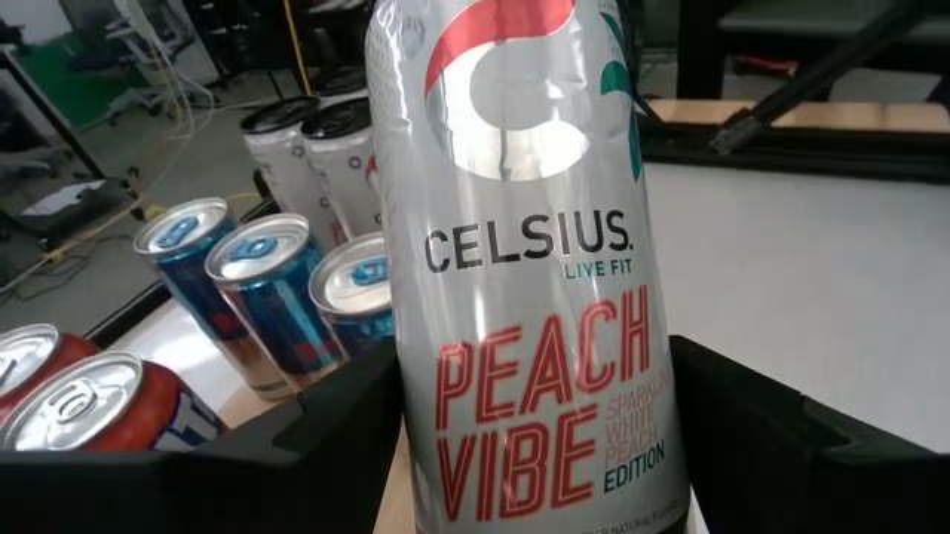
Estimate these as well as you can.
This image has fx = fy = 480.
wrist camera: gripper needs up or down to point at the red can at (116, 405)? Format: JSON
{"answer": "down"}
how far the blue can at (261, 264) from gripper fingers
I need it in mm. A rough figure will do. Format: JSON
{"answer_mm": 162}
Still short of the red can at (116, 405) after the jaws advance 50 mm straight ahead? Format: JSON
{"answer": true}
